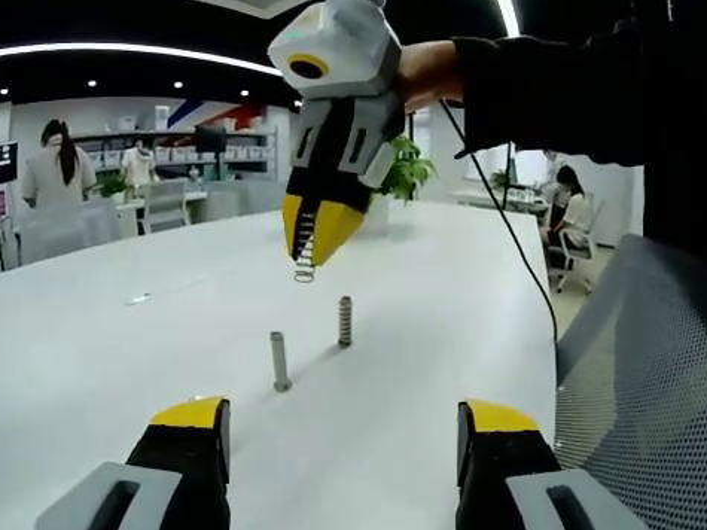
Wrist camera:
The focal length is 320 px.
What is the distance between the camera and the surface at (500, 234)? Approximately 1.043 m.
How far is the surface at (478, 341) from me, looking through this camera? Approximately 0.355 m.
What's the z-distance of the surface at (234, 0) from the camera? Approximately 1.824 m.
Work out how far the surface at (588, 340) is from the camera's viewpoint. Approximately 0.280 m.
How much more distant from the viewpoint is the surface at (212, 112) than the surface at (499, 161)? Approximately 1.191 m.
